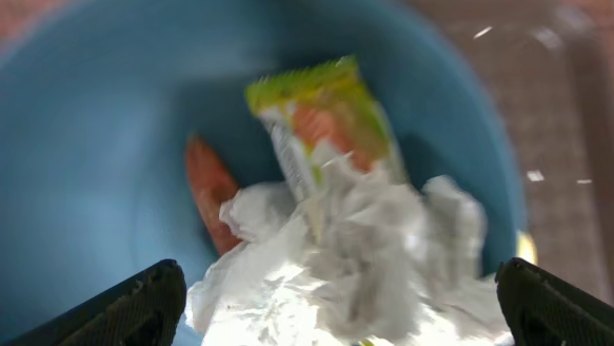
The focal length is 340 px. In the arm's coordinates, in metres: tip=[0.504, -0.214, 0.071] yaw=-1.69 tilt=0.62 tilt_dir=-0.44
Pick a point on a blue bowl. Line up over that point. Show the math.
Blue bowl: pixel (127, 75)
Where the gripper would land: (314, 256)
Error right in the image: about -0.075 m
Error up in the image: about 0.071 m
Image right, in the arm's axes = (cos(yaw), sin(yaw)) = (cos(-1.69), sin(-1.69)) = (-0.119, -0.993)
Image up, in the arm's axes = (-sin(yaw), cos(yaw)) = (0.993, -0.119)
Move = error right * image right + error up * image up = -0.075 * (-0.119, -0.993) + 0.071 * (0.993, -0.119) = (0.079, 0.066) m
Goal = tip + move = (0.504, -0.214) + (0.079, 0.066) = (0.583, -0.148) m
Distance to move = sqrt(0.079^2 + 0.066^2) = 0.103 m
Lined up to begin with (within 0.02 m)? 0.103 >= 0.02, so no
